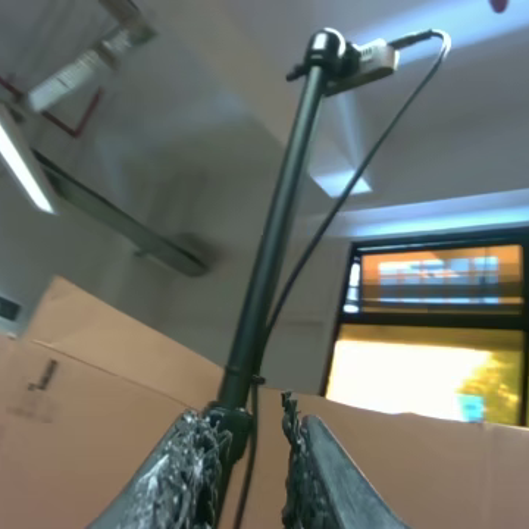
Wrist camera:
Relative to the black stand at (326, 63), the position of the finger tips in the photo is lower.
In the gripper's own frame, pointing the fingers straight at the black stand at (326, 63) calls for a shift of 2.3in to the right and 2.2in up.
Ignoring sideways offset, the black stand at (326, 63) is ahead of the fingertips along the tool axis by 15.3in.
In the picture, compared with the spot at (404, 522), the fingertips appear higher.
